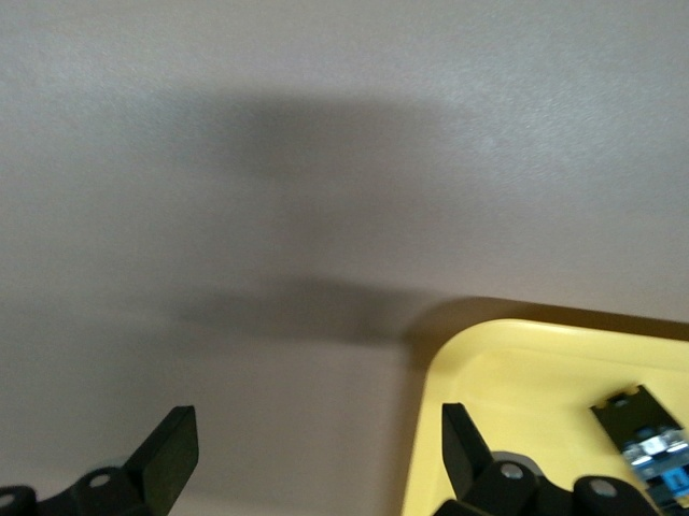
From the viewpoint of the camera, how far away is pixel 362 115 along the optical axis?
0.613 feet

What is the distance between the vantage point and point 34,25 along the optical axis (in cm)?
19.3

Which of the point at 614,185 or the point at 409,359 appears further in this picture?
the point at 409,359

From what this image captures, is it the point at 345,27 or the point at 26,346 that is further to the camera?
the point at 26,346

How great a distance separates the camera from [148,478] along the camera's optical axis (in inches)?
4.47

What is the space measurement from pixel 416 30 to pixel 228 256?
137 mm

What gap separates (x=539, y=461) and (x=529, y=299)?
0.325 feet

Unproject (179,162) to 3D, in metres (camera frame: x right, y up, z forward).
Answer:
(-0.083, 0.048, 0.204)

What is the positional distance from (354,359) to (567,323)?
0.356 ft

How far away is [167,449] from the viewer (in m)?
0.12

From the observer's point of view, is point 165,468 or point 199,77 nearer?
point 165,468

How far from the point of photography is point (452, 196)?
0.19 m

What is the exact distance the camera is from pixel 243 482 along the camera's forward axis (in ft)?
0.85

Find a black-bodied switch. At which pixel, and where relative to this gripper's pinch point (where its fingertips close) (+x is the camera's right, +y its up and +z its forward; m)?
(645, 435), offset (0.148, -0.021, 0.026)

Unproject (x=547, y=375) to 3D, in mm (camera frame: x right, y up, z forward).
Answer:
(103, -60, 213)

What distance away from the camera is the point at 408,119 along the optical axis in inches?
7.28

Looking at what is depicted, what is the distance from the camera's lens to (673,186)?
0.587 feet

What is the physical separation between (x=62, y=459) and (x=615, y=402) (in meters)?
0.34
